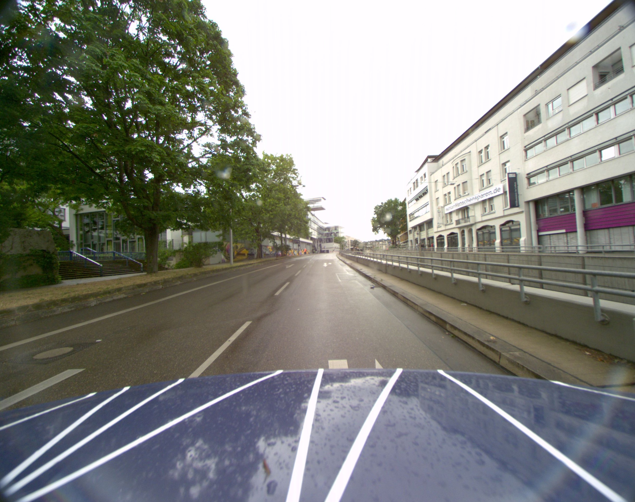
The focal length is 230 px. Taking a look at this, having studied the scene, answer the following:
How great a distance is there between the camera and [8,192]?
7921 mm

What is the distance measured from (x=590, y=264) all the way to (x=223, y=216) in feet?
68.6

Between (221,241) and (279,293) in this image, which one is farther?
(221,241)

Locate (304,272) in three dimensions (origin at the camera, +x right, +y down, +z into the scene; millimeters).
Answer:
(-904, 1554, 16593)

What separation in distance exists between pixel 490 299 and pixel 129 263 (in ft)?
99.0

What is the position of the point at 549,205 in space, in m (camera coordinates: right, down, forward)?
(23.87, -4.69, 23.58)

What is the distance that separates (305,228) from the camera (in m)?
38.8

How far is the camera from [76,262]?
20.7m

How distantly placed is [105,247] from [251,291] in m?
45.2

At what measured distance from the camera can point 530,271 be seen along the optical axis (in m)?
12.4

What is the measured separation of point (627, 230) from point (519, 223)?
8.93 meters

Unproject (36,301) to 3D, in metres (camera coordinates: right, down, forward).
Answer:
(-9.12, 1.66, 7.69)

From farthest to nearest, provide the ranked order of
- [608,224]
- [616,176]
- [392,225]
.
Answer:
1. [392,225]
2. [608,224]
3. [616,176]

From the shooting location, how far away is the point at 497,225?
29.6m

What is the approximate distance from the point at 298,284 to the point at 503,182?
101ft

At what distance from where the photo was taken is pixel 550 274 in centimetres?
1130

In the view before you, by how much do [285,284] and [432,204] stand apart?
1721 inches

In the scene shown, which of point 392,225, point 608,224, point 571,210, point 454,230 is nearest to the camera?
point 608,224

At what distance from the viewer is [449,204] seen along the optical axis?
40154mm

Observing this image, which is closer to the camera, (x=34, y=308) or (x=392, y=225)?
(x=34, y=308)

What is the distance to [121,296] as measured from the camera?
906 centimetres

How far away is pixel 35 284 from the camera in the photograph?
46.2 ft

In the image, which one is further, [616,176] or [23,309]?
[616,176]
